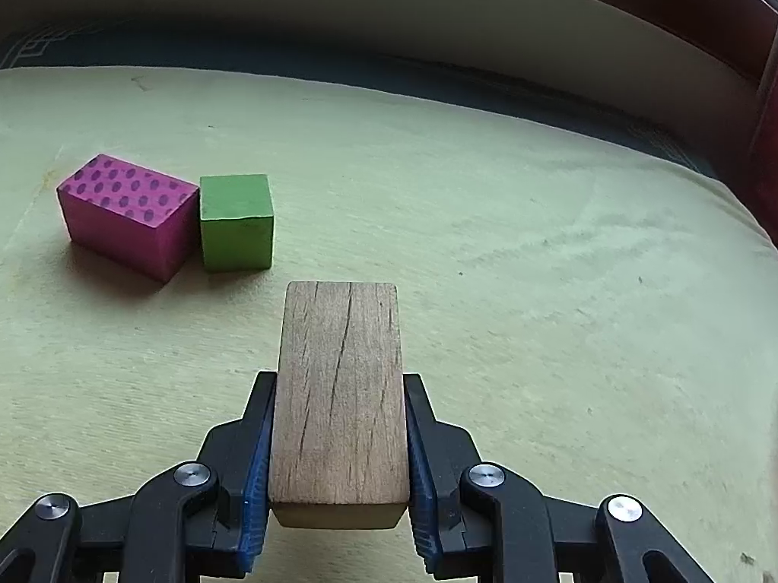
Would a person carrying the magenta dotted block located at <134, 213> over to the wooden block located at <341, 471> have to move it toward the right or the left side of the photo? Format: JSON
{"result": "right"}
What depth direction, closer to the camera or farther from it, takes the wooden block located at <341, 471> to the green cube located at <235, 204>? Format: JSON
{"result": "farther"}
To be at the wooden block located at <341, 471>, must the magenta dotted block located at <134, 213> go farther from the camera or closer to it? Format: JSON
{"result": "closer"}
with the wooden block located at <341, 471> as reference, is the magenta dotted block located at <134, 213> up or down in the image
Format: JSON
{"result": "up"}
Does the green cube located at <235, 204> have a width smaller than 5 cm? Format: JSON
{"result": true}
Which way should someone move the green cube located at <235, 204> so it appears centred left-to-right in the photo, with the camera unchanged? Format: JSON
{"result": "right"}
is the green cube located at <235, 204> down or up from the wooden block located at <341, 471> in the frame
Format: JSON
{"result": "up"}
